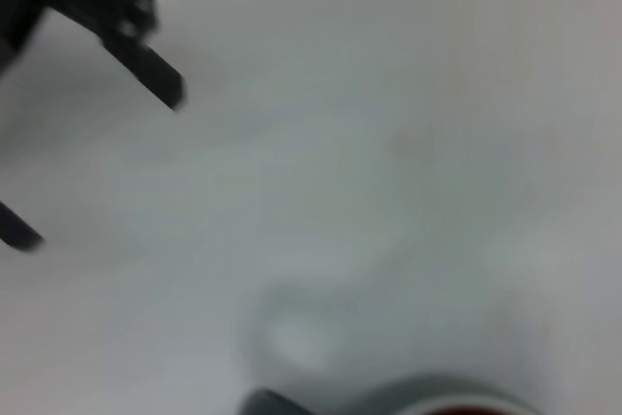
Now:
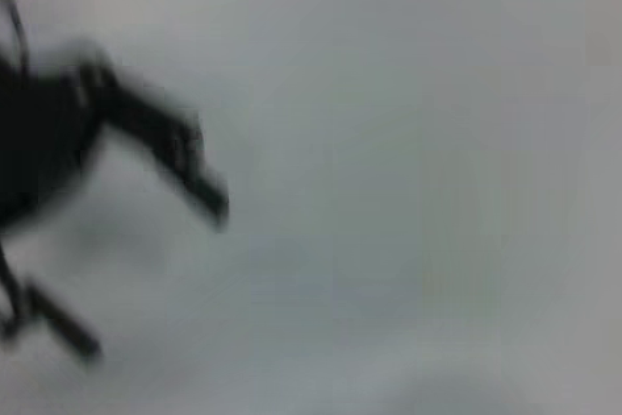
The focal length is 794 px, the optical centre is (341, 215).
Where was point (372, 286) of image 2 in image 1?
[355, 138]
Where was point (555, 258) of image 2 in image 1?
[563, 109]
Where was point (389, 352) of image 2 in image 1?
[371, 212]
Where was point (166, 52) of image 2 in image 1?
out of view
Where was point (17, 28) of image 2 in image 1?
out of view
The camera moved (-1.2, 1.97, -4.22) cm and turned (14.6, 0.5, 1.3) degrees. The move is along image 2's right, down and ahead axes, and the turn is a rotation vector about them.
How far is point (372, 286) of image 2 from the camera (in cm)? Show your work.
Match in image 1: (355, 138)
Lens distortion: small
Without the rotation = (355, 138) rotated by (-14.6, -0.5, -1.3) degrees = (349, 341)
Shift in y = 341 - 286 = 55 px
Pixels from centre = 341 - 215 = 126 px
Depth = (focal length * move down - pixels from centre * move ahead) / shift = (794 * 1.97 - 126 * (-4.22)) / 55 = (1564.18 - (-531.72)) / 55 = 2095.9 / 55 = 38.1 cm
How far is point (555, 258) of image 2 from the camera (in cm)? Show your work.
Match in image 1: (563, 109)
Lens distortion: small
Without the rotation = (563, 109) rotated by (-14.6, -0.5, -1.3) degrees = (555, 307)
Shift in y = 307 - 258 = 49 px
Pixels from centre = 307 - 215 = 92 px
Depth = (focal length * move down - pixels from centre * move ahead) / shift = (794 * 1.97 - 92 * (-4.22)) / 49 = (1564.18 - (-388.24)) / 49 = 1952.42 / 49 = 39.8 cm
